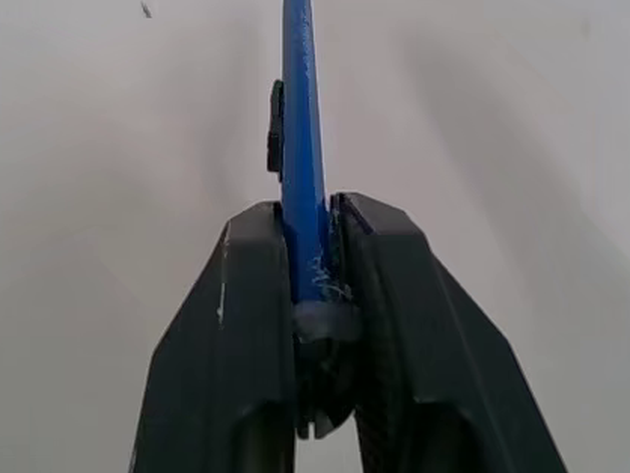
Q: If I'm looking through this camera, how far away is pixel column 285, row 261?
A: 7.3 centimeters.
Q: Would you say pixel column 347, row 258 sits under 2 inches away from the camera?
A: No.
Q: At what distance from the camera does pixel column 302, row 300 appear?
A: 7.5 centimeters.
